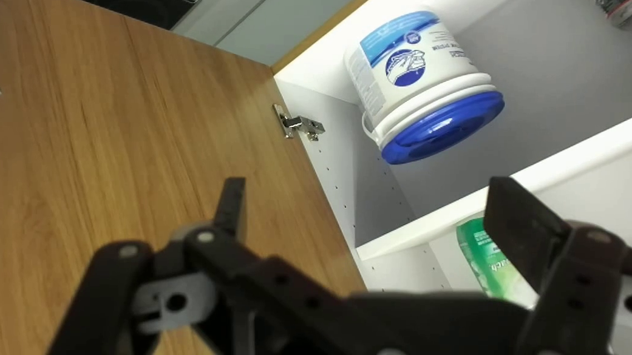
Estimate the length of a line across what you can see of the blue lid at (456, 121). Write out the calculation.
Physical size ~ 18.2 cm
Opposite edges: (384, 158), (503, 98)
Size in the image = sqrt((503 - 384)**2 + (158 - 98)**2) = 133 px
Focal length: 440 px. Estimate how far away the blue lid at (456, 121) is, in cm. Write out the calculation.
Depth = focal length * physical size / size in the image = 440 * 18.2 / 133 = 60.2 cm
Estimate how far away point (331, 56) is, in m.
0.714
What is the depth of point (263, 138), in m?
0.591
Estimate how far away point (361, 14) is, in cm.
64.3
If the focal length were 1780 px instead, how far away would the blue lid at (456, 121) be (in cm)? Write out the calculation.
Depth = focal length * physical size / size in the image = 1780 * 18.2 / 133 = 243.6 cm
